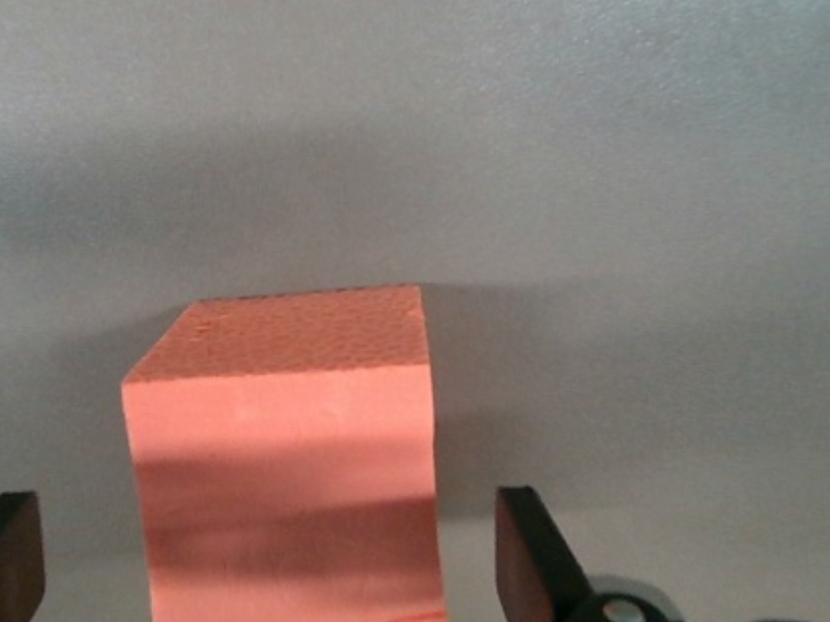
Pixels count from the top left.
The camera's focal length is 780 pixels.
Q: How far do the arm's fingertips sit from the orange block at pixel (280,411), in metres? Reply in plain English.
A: Around 0.035m, I'd say.
